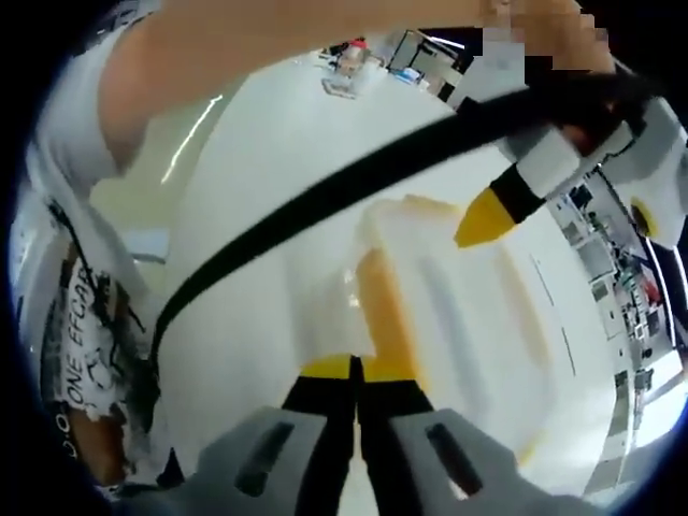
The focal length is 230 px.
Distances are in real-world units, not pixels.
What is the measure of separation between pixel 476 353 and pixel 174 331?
0.26 metres

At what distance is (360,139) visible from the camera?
1.133 feet

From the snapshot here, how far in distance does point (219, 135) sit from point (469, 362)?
0.41 m

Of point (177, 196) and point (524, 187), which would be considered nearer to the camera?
point (524, 187)

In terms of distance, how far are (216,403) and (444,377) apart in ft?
0.58

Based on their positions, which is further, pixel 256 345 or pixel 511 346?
pixel 511 346

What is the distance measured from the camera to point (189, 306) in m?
0.13

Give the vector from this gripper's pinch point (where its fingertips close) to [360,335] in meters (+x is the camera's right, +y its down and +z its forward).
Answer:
(-0.008, 0.004, 0.038)

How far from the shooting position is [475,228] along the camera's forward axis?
13.1 cm

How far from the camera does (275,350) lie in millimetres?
138

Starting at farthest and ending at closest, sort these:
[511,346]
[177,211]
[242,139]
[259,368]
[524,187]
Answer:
1. [242,139]
2. [511,346]
3. [177,211]
4. [259,368]
5. [524,187]

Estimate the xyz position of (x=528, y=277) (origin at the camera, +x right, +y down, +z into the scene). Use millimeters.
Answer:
(302, 36, 312)

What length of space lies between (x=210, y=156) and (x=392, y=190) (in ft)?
0.79

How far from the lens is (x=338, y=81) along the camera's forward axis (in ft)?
1.87

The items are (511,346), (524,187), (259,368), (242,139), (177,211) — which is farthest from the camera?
(242,139)

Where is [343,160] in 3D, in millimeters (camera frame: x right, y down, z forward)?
(-17, -132, 289)

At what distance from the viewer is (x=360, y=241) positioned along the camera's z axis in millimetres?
217

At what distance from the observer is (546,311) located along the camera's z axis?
0.939 ft

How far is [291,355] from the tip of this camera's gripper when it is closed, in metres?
0.06

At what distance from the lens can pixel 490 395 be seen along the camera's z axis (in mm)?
168

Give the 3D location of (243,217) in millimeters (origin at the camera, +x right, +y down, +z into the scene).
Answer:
(-101, -36, 185)

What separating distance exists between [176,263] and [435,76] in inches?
184.25

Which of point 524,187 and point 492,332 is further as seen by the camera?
point 492,332

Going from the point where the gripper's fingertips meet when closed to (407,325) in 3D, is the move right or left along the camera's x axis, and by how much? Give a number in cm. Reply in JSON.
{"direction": "right", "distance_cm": 3.3}

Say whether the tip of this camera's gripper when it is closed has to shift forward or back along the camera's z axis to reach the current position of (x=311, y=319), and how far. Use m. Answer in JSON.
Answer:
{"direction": "forward", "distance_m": 0.032}

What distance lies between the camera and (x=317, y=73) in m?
0.58

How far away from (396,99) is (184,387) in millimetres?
881
